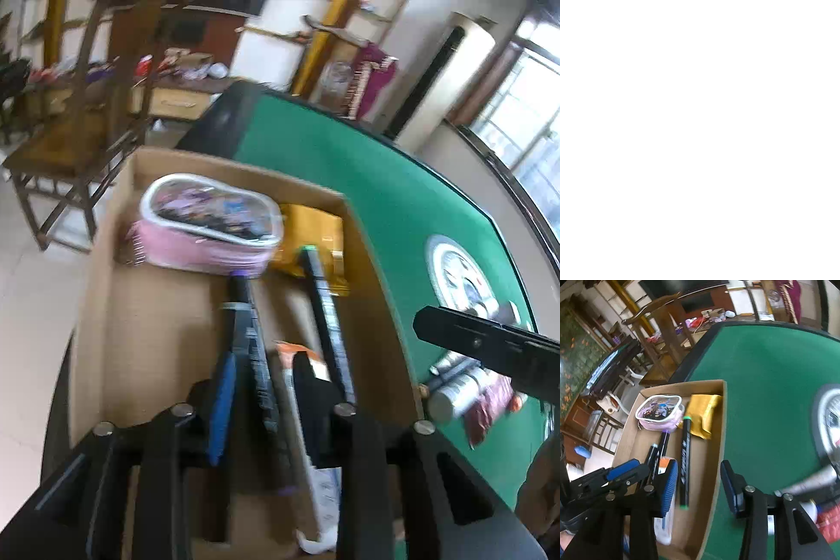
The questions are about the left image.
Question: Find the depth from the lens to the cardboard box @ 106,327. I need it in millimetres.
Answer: 133 millimetres.

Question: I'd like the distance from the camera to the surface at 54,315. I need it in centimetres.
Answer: 72.1 centimetres.

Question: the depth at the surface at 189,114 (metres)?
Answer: 1.458 metres.

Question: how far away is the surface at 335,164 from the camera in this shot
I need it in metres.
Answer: 0.371 metres.

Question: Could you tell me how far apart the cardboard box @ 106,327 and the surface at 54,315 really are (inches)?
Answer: 37.4 inches.

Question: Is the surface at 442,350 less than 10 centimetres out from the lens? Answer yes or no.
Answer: No.

